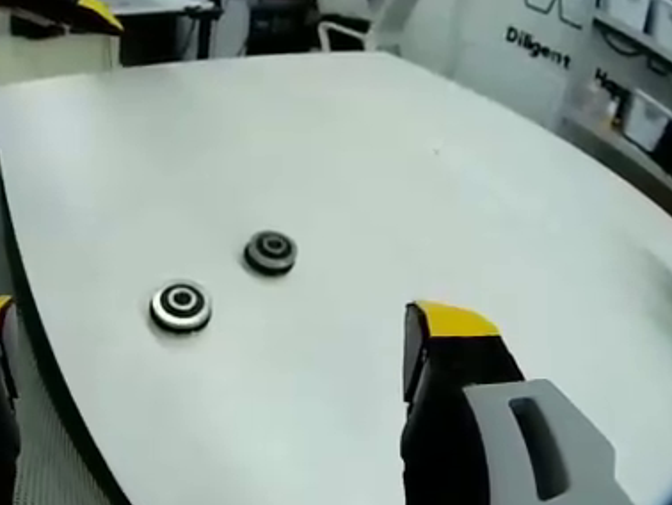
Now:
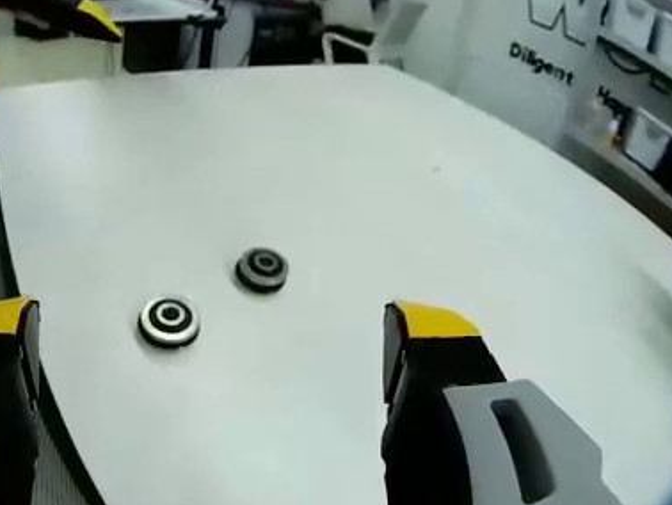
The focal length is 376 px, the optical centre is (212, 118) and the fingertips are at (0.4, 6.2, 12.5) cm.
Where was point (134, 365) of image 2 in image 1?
[145, 351]
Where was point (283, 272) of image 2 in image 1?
[292, 255]
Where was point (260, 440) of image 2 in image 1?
[275, 424]
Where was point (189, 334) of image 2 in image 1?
[201, 318]
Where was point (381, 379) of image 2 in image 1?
[401, 377]
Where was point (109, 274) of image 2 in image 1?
[117, 262]
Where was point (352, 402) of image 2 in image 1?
[364, 385]
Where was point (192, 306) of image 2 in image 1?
[204, 291]
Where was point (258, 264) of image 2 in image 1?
[267, 246]
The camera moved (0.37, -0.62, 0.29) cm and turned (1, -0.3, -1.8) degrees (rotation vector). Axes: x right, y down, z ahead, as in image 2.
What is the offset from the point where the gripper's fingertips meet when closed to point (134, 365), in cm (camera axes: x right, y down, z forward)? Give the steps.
In image 1: (145, 351)
Lens distortion: too large to triangulate
Estimated depth ~ 20.7 cm
Right of the camera ~ -5.2 cm
Down from the camera ~ 16.4 cm
From the fingertips = (right, down, depth) - fingertips = (-5.2, 16.4, 20.7) - (0.4, 6.2, 12.5) = (-5.6, 10.2, 8.2) cm
Would the fingertips close on that exact spot? no
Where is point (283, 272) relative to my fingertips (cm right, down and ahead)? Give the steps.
In image 1: (292, 255)
Lens distortion: small
With the camera's turn undone = (292, 255) rotated by (-1, 0.3, 1.8) degrees = (290, 265)
Disparity in x = 290 - 283 = 7 px, too small to triangulate
Estimated depth ~ 28.5 cm
Right of the camera ~ 5.8 cm
Down from the camera ~ 12.6 cm
From the fingertips = (right, down, depth) - fingertips = (5.8, 12.6, 28.5) - (0.4, 6.2, 12.5) = (5.4, 6.4, 16.0) cm
Would the fingertips close on that exact spot? no
